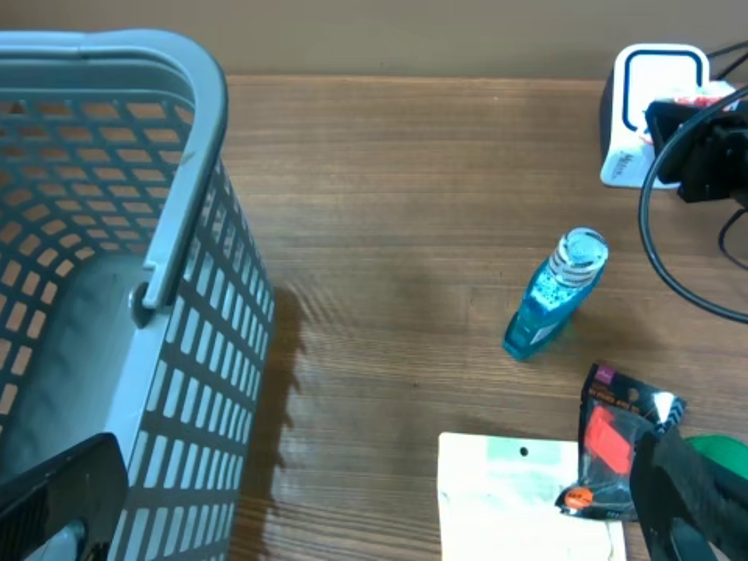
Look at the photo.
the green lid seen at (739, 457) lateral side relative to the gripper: Right.
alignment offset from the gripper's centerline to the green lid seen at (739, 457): 25.1 cm right; 19.2 cm down.
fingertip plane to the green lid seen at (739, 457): 19.0 cm.
